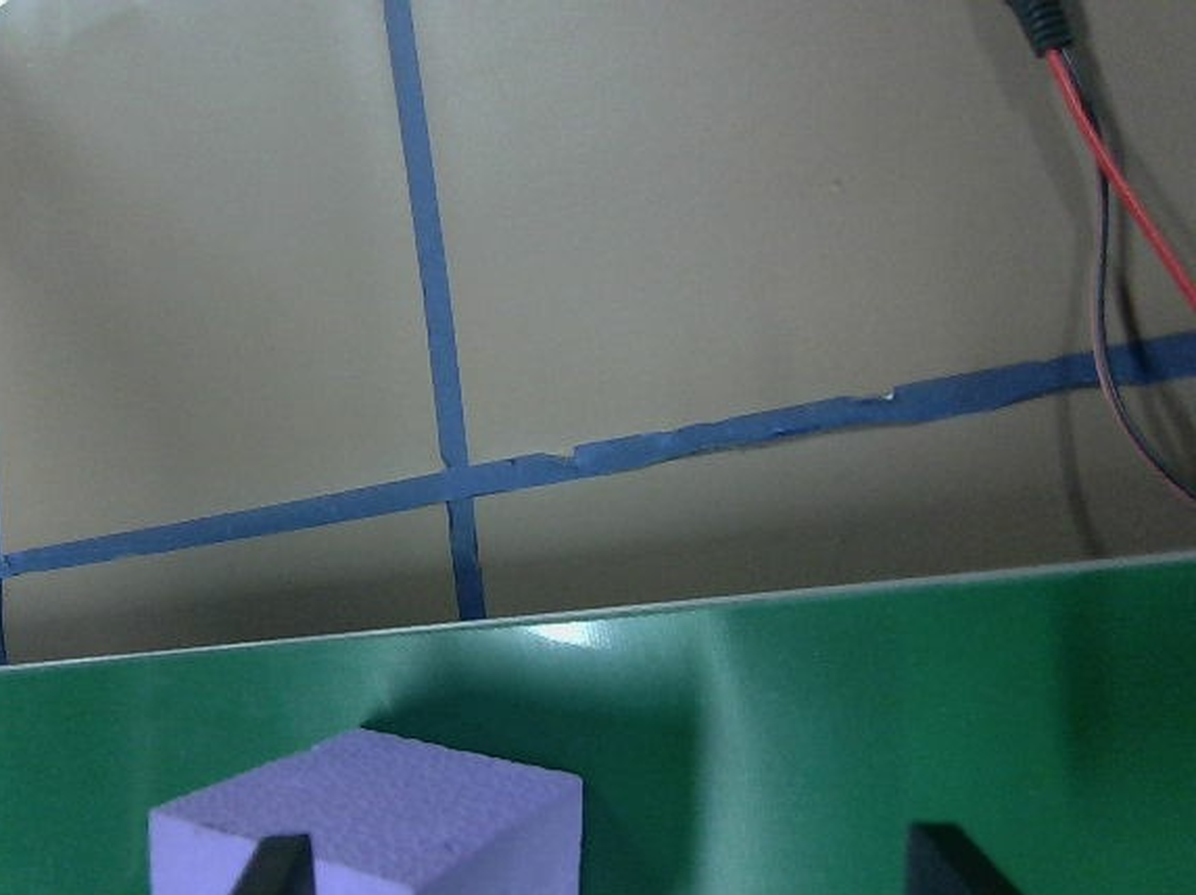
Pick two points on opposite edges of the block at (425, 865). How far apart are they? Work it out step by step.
Actual size ≈ 8.8 cm
Endpoints: (151, 865), (577, 865)
Size in the image = 577 − 151 = 426 px
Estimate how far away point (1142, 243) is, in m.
0.218
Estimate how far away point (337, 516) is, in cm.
33.1
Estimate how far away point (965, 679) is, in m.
0.172
